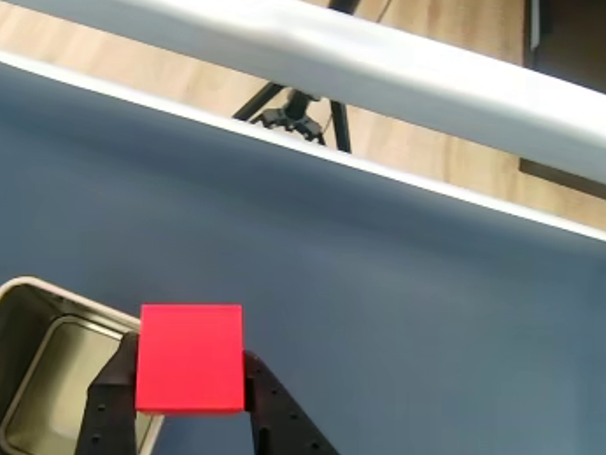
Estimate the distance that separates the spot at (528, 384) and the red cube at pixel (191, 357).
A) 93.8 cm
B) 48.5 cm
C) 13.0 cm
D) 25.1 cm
D
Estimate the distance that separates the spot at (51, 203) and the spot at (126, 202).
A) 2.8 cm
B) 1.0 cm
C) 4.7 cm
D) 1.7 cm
C
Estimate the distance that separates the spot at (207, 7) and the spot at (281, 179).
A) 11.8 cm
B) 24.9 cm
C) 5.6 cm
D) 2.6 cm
A
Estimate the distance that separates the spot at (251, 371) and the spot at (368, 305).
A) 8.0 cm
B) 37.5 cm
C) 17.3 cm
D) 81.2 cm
C
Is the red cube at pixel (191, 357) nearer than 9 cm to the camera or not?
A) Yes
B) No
B
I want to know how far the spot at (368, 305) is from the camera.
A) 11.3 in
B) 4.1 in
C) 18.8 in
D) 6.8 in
A
